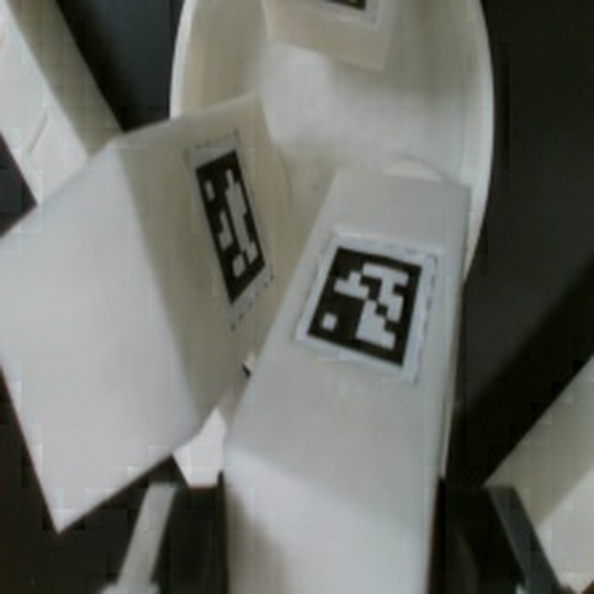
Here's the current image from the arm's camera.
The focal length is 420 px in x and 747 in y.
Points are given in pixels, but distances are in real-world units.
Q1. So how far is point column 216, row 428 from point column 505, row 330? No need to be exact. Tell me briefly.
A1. roughly 0.11 meters

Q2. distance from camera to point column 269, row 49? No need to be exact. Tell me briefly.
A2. 0.16 meters from the camera.

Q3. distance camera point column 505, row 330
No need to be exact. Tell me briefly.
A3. 0.16 meters or so.

